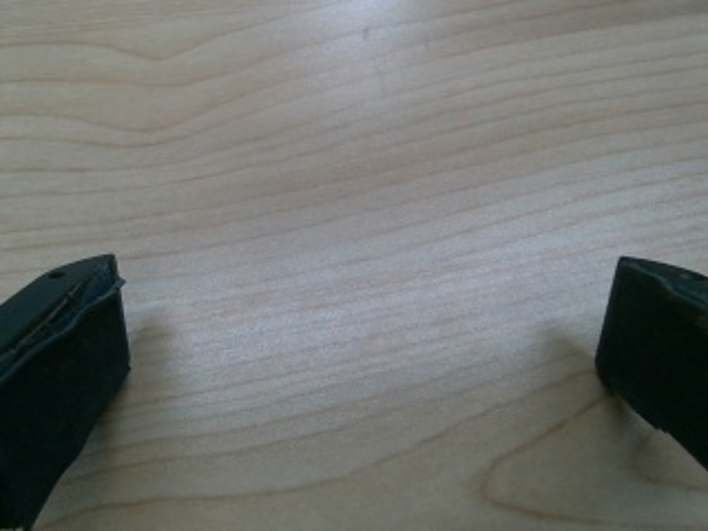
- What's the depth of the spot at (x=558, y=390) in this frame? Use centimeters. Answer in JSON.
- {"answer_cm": 10.0}
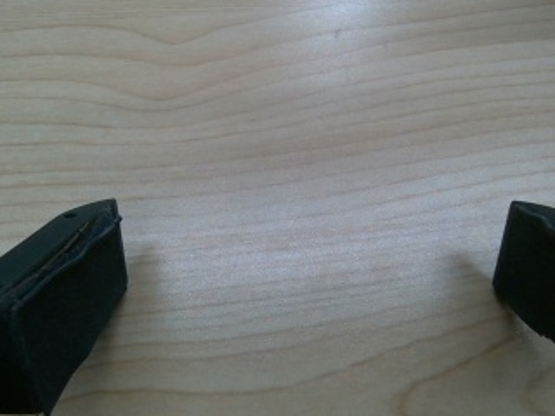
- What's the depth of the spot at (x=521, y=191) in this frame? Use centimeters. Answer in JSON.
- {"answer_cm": 11.0}
